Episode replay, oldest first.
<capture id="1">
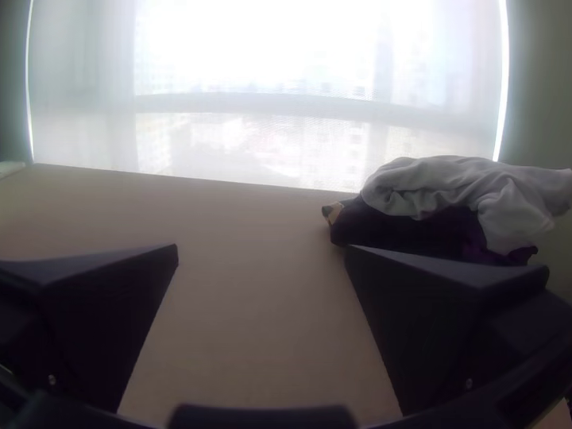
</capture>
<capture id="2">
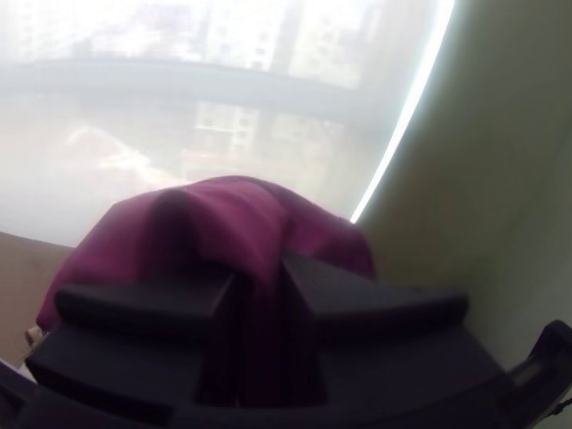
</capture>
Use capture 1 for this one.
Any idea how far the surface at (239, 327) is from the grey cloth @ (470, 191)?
270 mm.

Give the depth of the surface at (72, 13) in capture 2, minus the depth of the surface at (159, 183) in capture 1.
-309 mm.

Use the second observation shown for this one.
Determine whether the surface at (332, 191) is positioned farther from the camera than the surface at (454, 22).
Yep.

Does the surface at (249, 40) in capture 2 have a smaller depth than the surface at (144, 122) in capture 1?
Yep.

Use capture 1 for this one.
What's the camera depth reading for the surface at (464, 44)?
545 mm.

